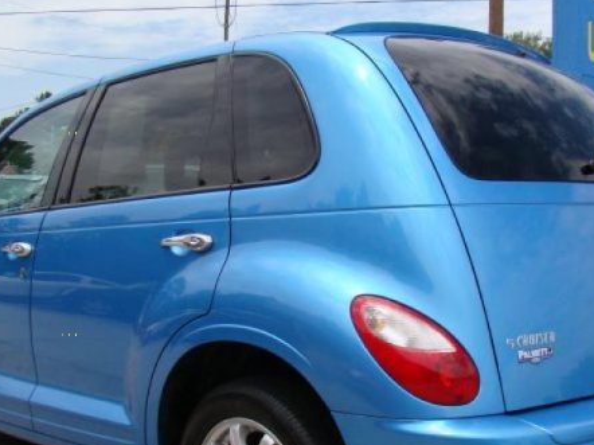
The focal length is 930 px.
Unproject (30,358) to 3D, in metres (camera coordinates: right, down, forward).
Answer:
(-1.11, 0.57, 3.89)

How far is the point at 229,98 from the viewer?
335 centimetres

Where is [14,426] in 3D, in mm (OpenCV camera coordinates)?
(-1217, 880, 4018)

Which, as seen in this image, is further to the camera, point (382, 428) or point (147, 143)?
point (147, 143)

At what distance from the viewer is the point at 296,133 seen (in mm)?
3048

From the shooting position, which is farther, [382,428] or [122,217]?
[122,217]

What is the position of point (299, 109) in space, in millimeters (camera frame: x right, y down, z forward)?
(7, -368, 3069)

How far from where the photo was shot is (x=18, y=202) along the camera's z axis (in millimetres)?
4181

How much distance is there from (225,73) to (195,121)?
0.68ft

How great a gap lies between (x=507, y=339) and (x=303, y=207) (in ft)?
2.46

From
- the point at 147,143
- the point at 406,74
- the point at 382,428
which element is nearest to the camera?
the point at 382,428

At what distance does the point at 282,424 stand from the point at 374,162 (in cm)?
82

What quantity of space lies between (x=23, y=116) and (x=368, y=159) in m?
2.24

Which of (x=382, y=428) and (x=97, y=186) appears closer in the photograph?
(x=382, y=428)

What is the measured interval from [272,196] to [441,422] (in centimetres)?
94

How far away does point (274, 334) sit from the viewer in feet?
8.96

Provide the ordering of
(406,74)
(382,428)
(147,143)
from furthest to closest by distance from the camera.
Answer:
1. (147,143)
2. (406,74)
3. (382,428)

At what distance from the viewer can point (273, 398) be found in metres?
2.79

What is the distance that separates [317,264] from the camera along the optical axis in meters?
2.75

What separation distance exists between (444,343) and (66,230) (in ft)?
5.97

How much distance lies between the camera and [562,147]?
310 cm

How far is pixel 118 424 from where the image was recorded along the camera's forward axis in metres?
3.38

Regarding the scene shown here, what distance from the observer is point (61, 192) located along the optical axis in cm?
392
